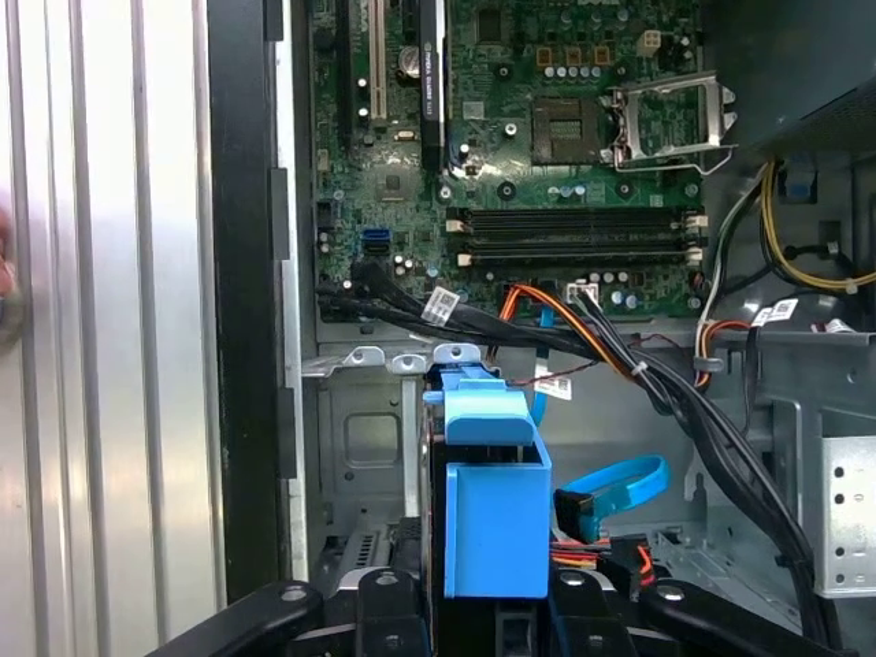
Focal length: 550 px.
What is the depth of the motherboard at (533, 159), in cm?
33.9
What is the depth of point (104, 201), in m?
0.35
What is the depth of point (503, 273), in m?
0.34
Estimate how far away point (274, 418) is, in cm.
18.4
